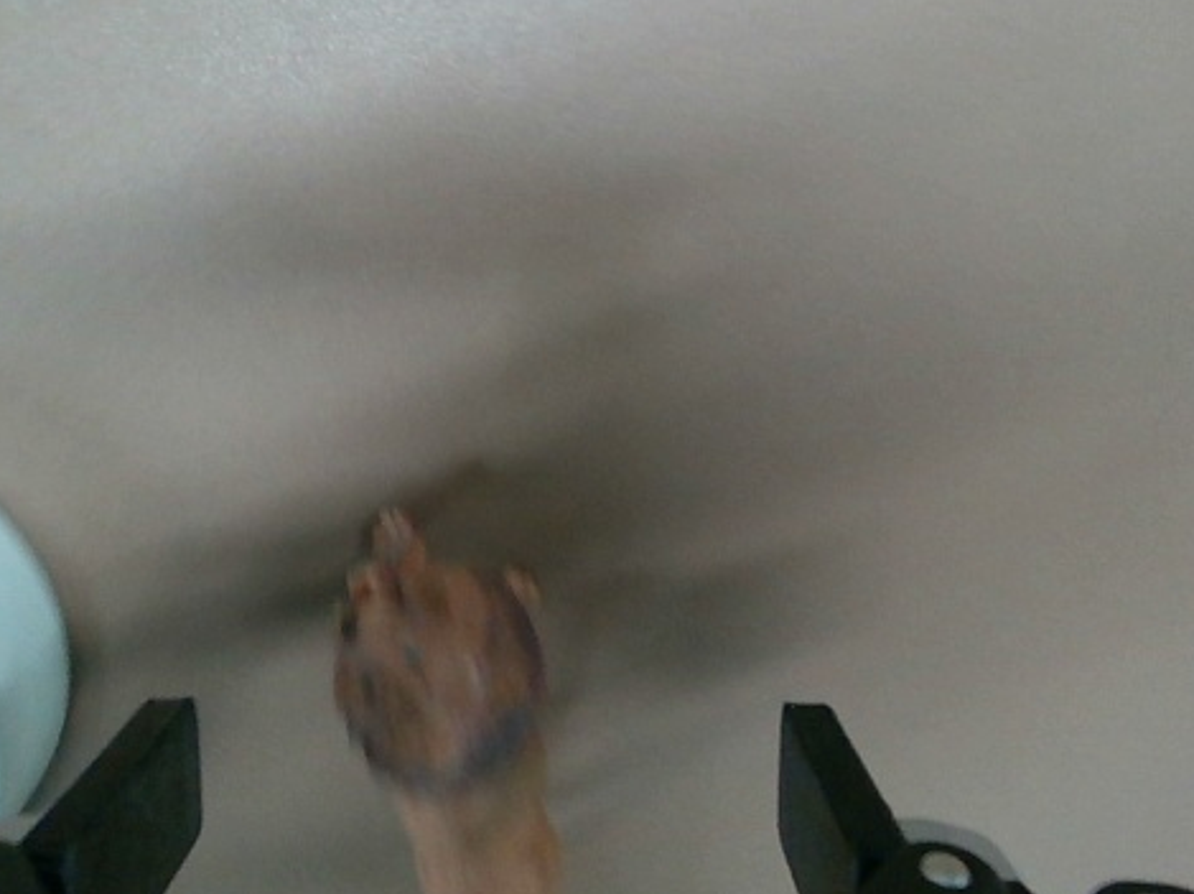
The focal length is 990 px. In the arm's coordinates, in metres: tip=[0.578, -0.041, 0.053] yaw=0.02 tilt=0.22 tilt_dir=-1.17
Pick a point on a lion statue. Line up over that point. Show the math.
Lion statue: at (446, 724)
Spot straight below the gripper: (493, 725)
Offset right in the image ≈ -0.007 m
Offset up in the image ≈ 0.006 m
Image right, in the arm's axes = (cos(yaw), sin(yaw)) = (cos(0.02), sin(0.02)) = (1.000, 0.020)
Image up, in the arm's axes = (-sin(yaw), cos(yaw)) = (-0.020, 1.000)
Move = offset right × image right + offset up × image up = -0.007 × (1.000, 0.020) + 0.006 × (-0.020, 1.000) = (-0.007, 0.006) m
New position = tip + move = (0.578, -0.041) + (-0.007, 0.006) = (0.571, -0.035) m
Length of the move = √((-0.007)² + 0.006²) = 0.009 m
Lined up before the move (within 0.02 m)? 0.009 < 0.02, so yes
